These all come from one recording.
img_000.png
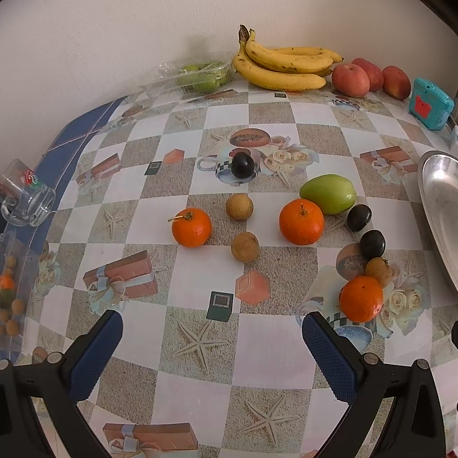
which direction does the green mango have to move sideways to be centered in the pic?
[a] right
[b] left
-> [b]
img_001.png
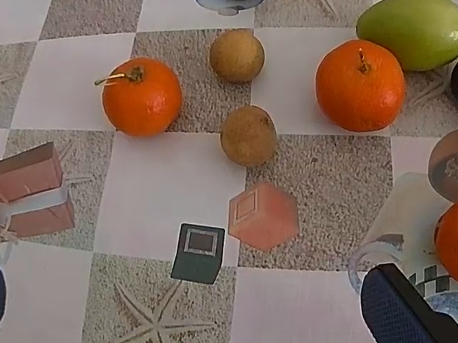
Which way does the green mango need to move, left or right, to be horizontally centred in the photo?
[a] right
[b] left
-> [b]
